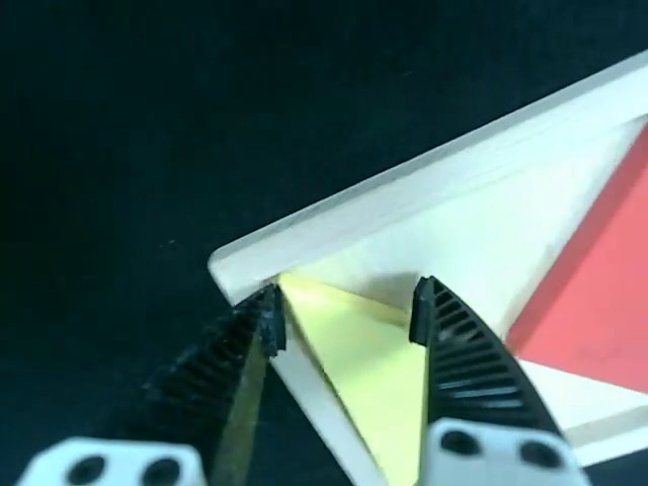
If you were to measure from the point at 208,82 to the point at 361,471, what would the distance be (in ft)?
0.49

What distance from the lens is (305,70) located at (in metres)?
0.11

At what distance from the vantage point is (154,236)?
13.0cm

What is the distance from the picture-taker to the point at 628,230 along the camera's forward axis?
128mm

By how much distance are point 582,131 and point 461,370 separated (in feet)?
0.23

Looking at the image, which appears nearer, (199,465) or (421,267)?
(199,465)

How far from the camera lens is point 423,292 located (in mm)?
120

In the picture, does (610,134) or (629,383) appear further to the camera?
(629,383)

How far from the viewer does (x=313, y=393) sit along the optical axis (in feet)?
0.51

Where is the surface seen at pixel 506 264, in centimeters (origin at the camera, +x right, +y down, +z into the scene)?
(5.7, 0.9, 14.0)

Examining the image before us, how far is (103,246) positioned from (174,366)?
0.171 feet

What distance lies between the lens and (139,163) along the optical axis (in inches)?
4.74

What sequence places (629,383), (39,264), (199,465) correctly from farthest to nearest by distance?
(629,383) → (39,264) → (199,465)

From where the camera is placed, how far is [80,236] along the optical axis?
12.9 cm

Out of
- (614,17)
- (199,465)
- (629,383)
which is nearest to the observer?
(199,465)

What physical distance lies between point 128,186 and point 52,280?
4.0cm

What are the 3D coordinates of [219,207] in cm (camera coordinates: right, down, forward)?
(-2.7, -0.8, 12.7)

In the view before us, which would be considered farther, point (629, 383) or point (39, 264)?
point (629, 383)

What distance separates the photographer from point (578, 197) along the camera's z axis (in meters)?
0.13

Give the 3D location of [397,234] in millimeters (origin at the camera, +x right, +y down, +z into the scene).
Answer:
(23, 0, 133)

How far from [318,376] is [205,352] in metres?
0.06

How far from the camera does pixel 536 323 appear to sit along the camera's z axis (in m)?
0.14

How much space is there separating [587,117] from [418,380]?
9.3cm
